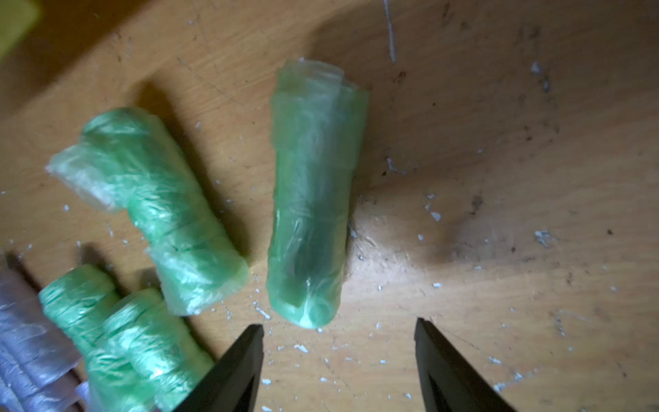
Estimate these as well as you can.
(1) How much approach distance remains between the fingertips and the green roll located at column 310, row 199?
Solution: 2.0 centimetres
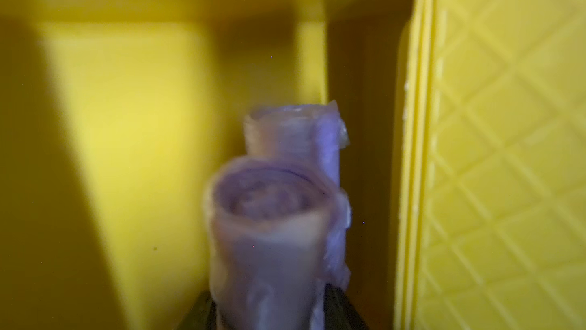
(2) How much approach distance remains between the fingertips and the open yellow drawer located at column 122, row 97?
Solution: 2.6 centimetres
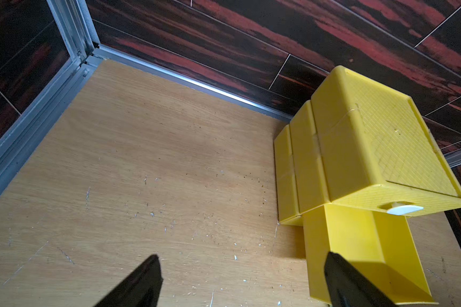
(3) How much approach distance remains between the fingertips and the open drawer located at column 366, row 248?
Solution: 17.1 centimetres
